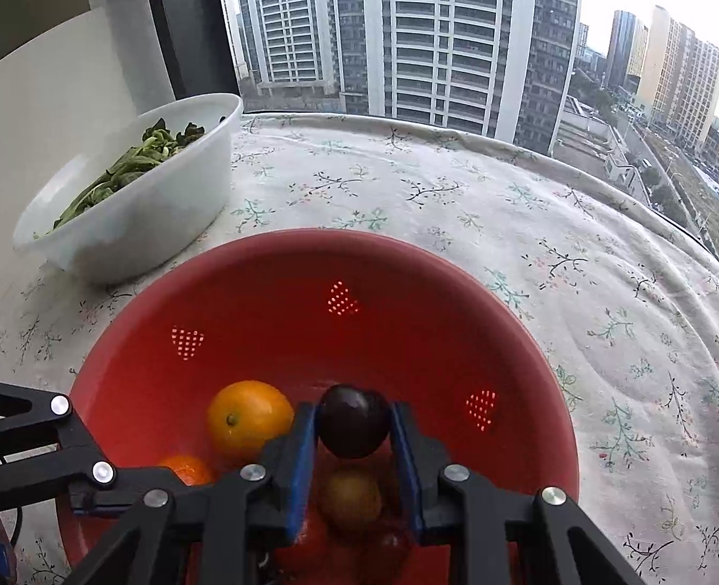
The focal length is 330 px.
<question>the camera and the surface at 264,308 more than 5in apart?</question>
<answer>yep</answer>
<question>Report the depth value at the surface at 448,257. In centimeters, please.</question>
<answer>It's 22cm away.</answer>
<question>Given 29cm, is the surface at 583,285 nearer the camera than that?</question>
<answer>yep</answer>
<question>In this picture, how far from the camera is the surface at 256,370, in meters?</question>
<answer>The camera is 0.16m from the surface at 256,370.</answer>
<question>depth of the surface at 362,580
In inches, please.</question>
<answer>Around 4in.</answer>
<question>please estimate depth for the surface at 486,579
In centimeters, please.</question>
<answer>Around 4cm.</answer>
